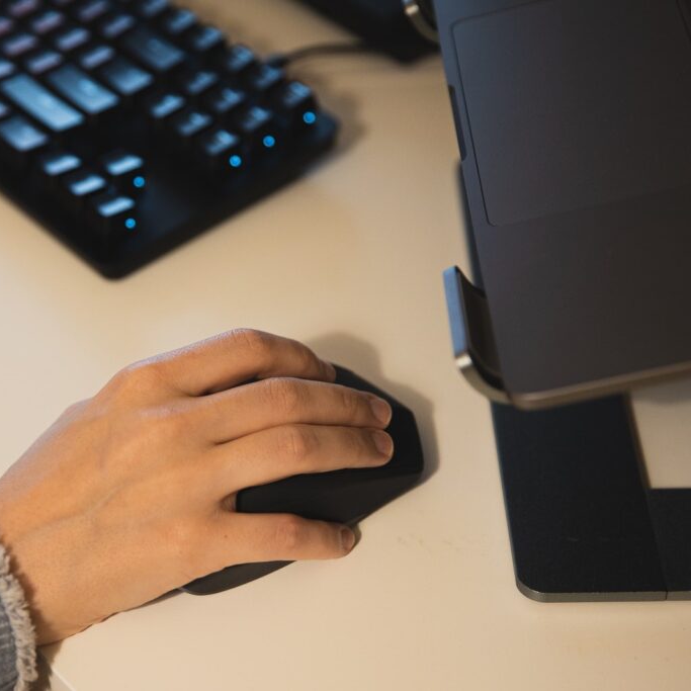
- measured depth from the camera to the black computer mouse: 69 centimetres
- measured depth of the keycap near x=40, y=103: 85 centimetres
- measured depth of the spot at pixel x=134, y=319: 80 centimetres
